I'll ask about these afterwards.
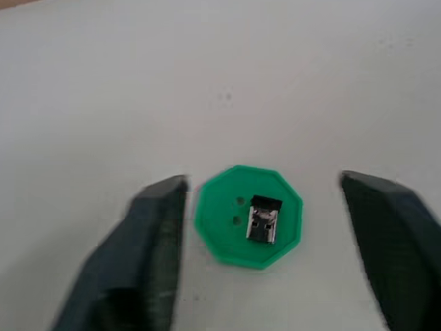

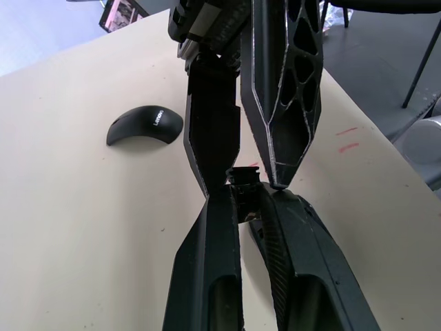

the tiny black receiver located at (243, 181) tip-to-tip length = 1.2 cm
